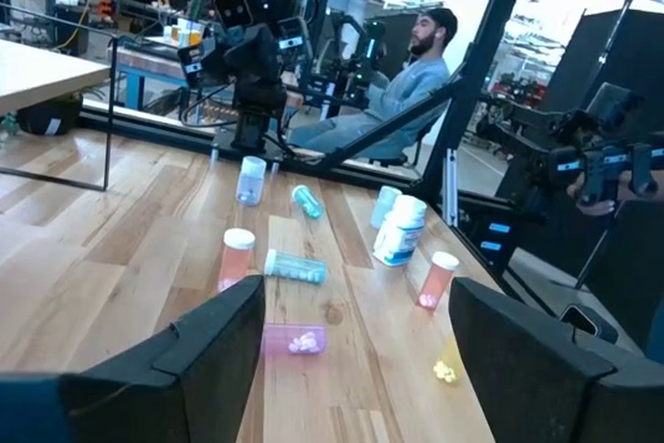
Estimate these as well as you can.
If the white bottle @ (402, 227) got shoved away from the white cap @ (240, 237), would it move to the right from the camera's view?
Yes.
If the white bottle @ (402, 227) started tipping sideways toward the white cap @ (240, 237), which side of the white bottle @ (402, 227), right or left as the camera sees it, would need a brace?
Left.
